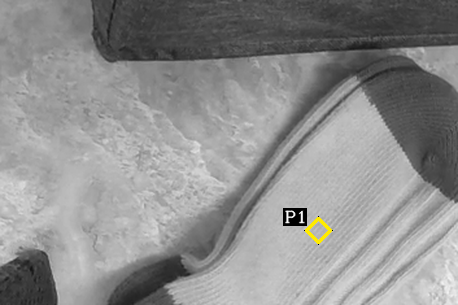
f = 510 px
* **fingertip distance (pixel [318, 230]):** 12.6cm
